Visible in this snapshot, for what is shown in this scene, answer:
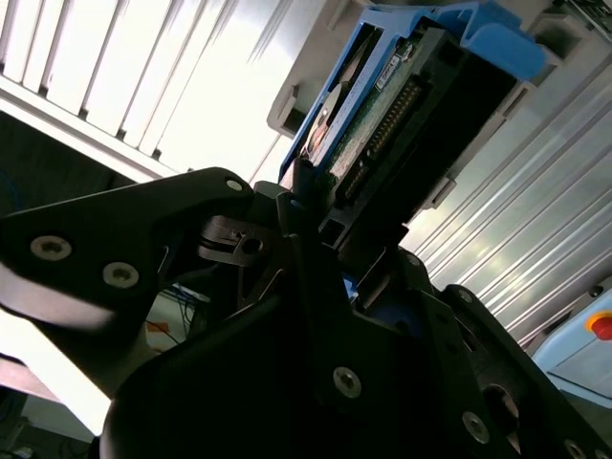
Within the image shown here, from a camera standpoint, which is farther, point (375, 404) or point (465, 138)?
point (465, 138)

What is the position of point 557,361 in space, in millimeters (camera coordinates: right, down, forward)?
(344, 184, 511)

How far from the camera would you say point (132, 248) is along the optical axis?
0.256ft

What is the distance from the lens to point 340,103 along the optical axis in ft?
0.569

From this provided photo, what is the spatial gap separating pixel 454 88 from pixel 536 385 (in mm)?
81

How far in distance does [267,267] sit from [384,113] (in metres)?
0.058

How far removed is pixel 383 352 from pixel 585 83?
415 millimetres

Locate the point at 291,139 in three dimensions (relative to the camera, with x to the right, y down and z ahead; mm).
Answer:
(-13, -83, 357)

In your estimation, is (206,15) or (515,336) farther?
(515,336)

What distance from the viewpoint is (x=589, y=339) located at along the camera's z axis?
488mm

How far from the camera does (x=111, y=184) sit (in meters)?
1.311

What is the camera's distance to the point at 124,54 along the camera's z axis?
1.149ft

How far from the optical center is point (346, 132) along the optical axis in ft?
0.481

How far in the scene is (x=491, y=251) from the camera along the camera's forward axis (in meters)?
0.467

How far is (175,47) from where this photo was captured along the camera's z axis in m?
0.347

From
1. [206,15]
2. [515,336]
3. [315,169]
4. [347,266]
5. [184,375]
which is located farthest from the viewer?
[515,336]

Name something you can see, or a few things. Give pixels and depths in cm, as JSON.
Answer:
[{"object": "disk", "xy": [402, 106], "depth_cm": 10.8}]

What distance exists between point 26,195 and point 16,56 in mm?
1235
